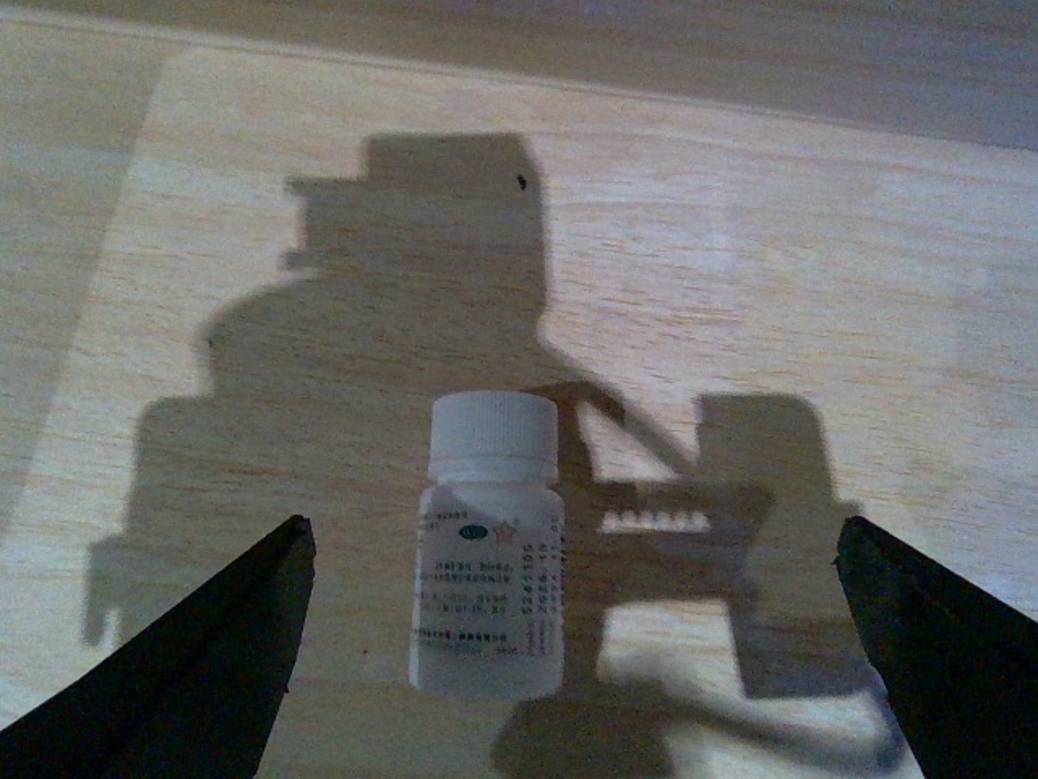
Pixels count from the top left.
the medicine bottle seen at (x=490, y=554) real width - 3 cm
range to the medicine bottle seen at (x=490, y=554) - 12 cm
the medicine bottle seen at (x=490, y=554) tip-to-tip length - 6 cm
